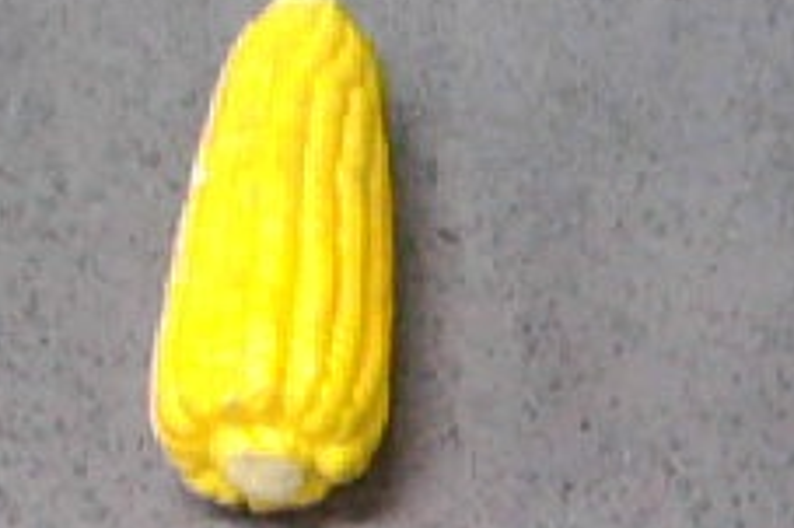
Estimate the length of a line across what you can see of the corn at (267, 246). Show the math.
Physical size ≈ 4.8 cm
Edge pixels: (176, 246), (390, 246)
Apparent size = 390 - 176 = 214 px
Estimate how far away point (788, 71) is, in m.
0.501
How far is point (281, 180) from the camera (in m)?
0.393
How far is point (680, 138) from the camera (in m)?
0.479
